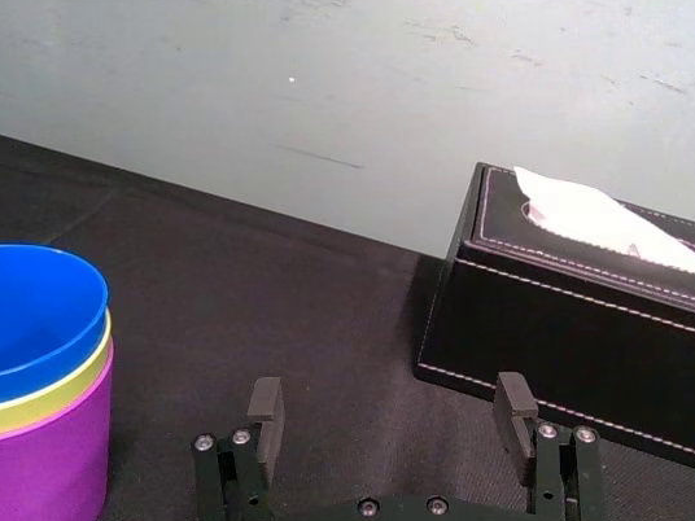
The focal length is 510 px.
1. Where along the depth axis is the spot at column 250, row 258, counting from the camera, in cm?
37 centimetres
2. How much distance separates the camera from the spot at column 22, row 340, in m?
0.19 metres
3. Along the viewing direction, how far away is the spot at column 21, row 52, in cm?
74 centimetres
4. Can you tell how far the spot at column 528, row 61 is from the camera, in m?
0.57 metres
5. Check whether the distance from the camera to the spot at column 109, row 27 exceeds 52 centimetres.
Yes
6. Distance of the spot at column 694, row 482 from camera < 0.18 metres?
No
